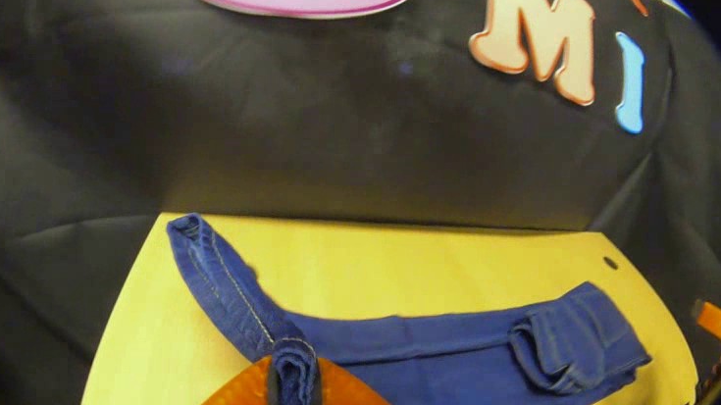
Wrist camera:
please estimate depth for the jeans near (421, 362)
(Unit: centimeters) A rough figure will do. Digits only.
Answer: 29
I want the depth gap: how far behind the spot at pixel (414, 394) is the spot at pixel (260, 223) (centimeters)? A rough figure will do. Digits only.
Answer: 22
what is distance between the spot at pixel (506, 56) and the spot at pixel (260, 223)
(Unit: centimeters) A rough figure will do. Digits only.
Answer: 48
